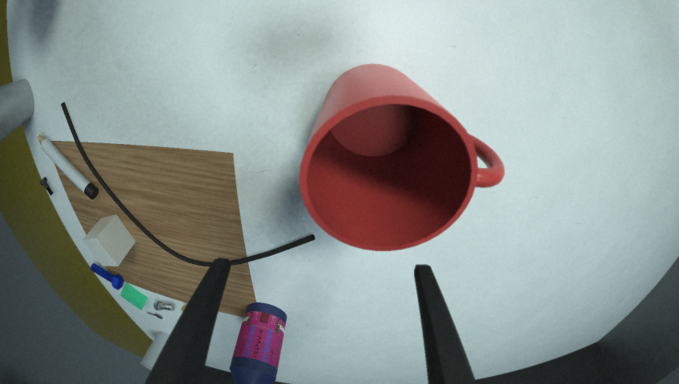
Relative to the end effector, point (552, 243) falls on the right.
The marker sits 354 millimetres from the gripper's fingertips.
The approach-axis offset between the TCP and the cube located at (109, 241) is 80 millimetres.
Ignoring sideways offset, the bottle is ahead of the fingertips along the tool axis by 43 millimetres.
